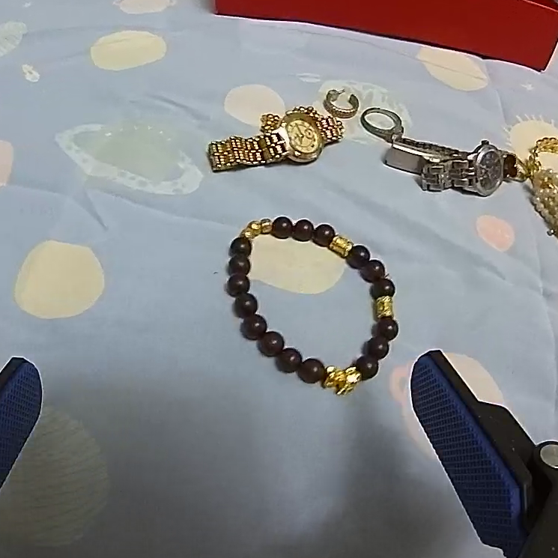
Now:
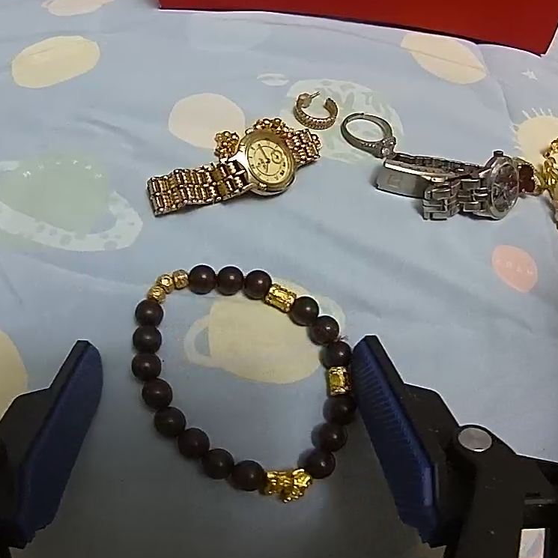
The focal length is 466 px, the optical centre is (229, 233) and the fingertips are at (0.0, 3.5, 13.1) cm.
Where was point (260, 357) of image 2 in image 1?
[292, 274]
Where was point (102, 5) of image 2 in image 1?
[167, 7]
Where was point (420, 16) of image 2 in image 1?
[436, 33]
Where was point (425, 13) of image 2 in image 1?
[440, 31]
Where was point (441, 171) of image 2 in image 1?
[438, 154]
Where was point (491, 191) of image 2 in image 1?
[477, 171]
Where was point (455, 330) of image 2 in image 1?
[441, 270]
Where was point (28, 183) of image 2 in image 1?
[110, 141]
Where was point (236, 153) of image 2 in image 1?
[278, 128]
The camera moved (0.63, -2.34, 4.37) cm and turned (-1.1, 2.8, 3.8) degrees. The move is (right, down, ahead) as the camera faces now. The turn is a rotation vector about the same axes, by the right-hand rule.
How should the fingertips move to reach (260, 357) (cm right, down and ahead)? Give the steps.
Match in image 1: (292, 274)
Lens distortion: small
With the camera's turn undone = (292, 274) rotated by (1.1, -2.8, -3.8) degrees = (271, 261)
Disparity in y = 261 − 357 = -96 px
Pixels from centre = 261 − 233 = 28 px
Depth = (focal length × move down − pixels from centre × move ahead) ÷ disparity = (466 × (-2.34) − 28 × 4.37) ÷ (-96) = (-1090.44 − 122.36) ÷ (-96) = -1212.8 ÷ (-96) = 12.6 cm
Right of the camera = (x − centre x) × depth ÷ focal length = (260 − 229) × 12.6 ÷ 466 = 0.8 cm
Down from the camera = (y − centre y) × depth ÷ focal length = (357 − 233) × 12.6 ÷ 466 = 3.4 cm
Offset = (right, down, depth) − fingertips = (0.8, 3.4, 12.6) − (0.0, 3.5, 13.1) = (0.8, -0.1, -0.5) cm
Would closing now pinch that exact spot? yes
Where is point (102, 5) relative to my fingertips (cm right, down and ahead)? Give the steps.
Match in image 1: (167, 7)
Lens distortion: too large to triangulate
Depth ≈ 23.4 cm
Right of the camera ≈ -7.2 cm
Down from the camera ≈ -12.9 cm
Offset = (right, down, depth) − fingertips = (-7.2, -12.9, 23.4) − (0.0, 3.5, 13.1) = (-7.2, -16.4, 10.3) cm
Would closing now pinch that exact spot? no
